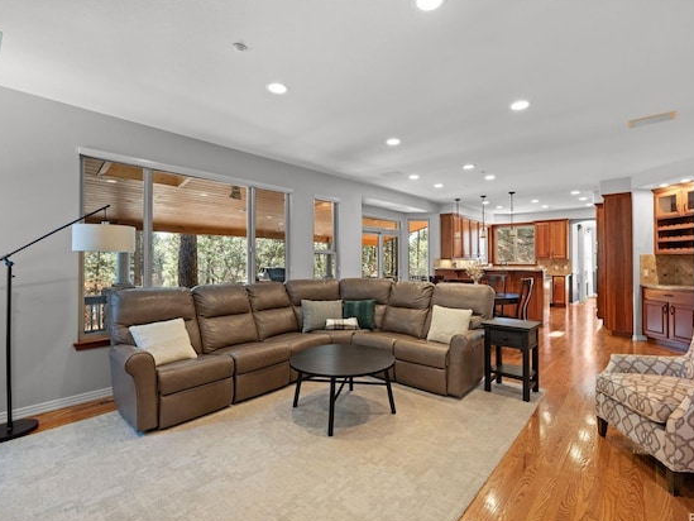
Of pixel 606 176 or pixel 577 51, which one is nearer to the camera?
pixel 577 51

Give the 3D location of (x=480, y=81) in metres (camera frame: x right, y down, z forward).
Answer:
(1.09, -1.45, 2.74)

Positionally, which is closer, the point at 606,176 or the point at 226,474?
the point at 226,474

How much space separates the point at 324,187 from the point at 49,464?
14.8ft

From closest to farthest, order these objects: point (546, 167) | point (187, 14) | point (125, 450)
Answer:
point (187, 14) → point (125, 450) → point (546, 167)

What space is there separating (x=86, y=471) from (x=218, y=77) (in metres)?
2.93

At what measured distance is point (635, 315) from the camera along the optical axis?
5.46 metres

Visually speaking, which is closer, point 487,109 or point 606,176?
point 487,109

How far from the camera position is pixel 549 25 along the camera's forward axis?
2.06 m

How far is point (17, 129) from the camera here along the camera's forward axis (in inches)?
126

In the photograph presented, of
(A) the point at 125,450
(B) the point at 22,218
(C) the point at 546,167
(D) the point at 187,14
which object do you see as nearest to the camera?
(D) the point at 187,14

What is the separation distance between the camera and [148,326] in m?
3.20

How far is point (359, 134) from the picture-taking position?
4.04m

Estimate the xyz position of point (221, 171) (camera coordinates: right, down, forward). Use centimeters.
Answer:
(-159, -114, 455)

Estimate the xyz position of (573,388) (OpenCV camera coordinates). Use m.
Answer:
(2.35, 1.33, 3.45)

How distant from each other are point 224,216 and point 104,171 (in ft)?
4.54

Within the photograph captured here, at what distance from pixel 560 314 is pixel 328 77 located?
809cm

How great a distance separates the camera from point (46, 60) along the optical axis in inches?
106

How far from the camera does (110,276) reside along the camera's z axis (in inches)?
148

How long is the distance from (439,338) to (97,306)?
11.6 ft

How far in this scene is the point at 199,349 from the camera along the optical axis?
11.6 ft

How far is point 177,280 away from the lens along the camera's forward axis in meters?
4.25

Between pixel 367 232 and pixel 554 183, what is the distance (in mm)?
3833
